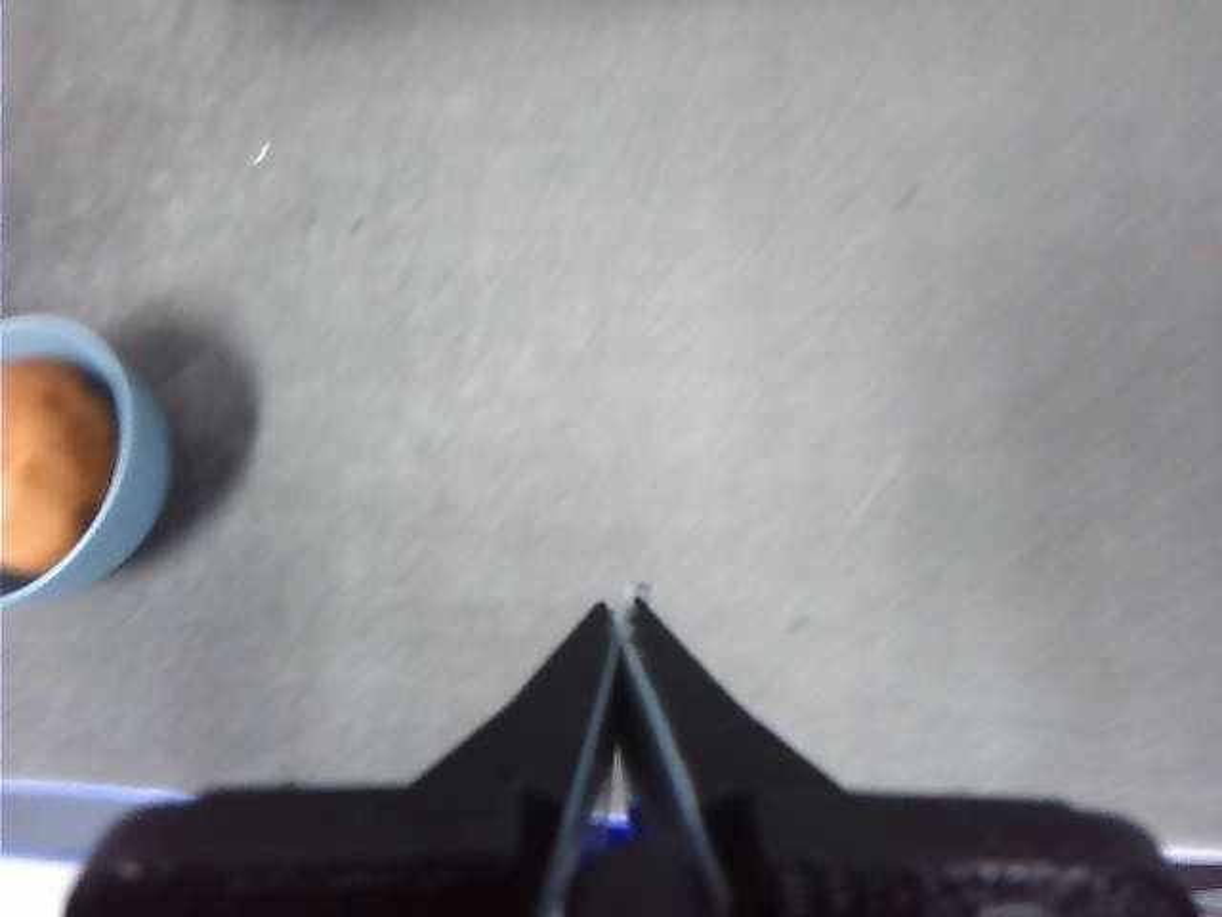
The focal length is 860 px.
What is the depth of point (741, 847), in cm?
6.2
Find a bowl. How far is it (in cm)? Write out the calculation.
Location: (115, 480)
Edge pixels: (86, 327), (86, 585)
Apparent size = 585 - 327 = 258 px
True size: about 10.2 cm
Depth = focal length * true size / apparent size = 860 * 10.2 / 258 = 34.0 cm
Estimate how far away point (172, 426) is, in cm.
38.1
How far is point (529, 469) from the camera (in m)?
0.352
